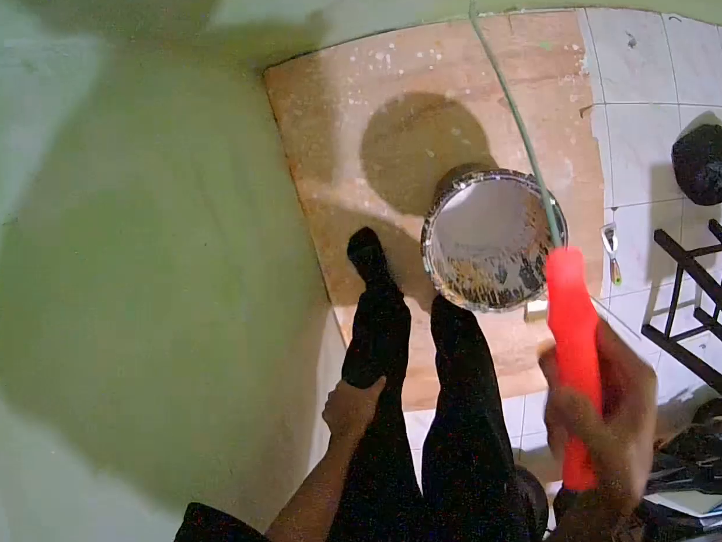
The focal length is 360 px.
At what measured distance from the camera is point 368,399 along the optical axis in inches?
22.37

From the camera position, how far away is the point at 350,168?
3.066 feet

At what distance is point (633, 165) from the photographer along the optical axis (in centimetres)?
77.7

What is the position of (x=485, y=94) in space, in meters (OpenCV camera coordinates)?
(0.313, -0.441, 0.788)

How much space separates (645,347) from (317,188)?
1261 mm

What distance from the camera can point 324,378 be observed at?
96.3 centimetres

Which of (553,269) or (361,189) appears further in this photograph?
(361,189)

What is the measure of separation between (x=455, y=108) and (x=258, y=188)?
1.682 feet

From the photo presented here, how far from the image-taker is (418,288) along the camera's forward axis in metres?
1.034

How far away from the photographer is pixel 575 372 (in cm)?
19.2

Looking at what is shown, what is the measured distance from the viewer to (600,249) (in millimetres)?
905

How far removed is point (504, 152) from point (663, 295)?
2.446 ft

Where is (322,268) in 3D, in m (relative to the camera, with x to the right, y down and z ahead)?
(-0.116, -0.008, 1.075)

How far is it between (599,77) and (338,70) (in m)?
0.713

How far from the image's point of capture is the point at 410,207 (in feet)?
3.114

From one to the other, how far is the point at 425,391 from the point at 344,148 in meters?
0.819

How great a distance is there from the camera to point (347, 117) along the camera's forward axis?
0.870 metres

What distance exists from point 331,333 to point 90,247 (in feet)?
2.520

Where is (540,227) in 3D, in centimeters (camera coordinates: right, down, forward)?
(39.1, -9.6, 71.5)
